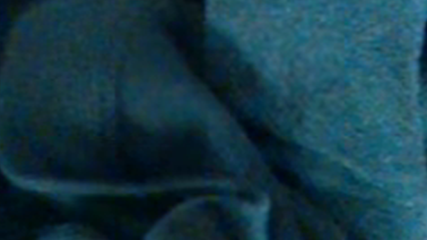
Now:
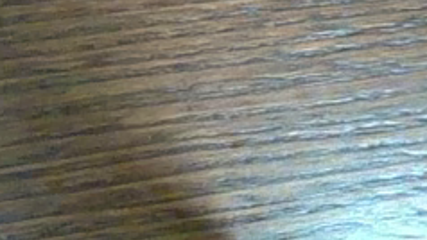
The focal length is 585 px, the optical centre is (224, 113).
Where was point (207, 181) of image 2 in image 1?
out of view
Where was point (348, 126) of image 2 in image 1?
out of view
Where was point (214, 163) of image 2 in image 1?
out of view
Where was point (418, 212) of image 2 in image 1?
out of view
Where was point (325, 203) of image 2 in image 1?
out of view
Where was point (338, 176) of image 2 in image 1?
out of view
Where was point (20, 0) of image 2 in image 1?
out of view
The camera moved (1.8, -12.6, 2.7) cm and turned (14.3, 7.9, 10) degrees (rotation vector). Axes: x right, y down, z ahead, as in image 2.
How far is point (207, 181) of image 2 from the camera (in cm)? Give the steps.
Same point in image 1: out of view, so can't triangulate
Depth ≈ 9.7 cm
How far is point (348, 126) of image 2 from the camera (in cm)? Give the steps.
Same point in image 1: out of view, so can't triangulate
Depth ≈ 9.8 cm
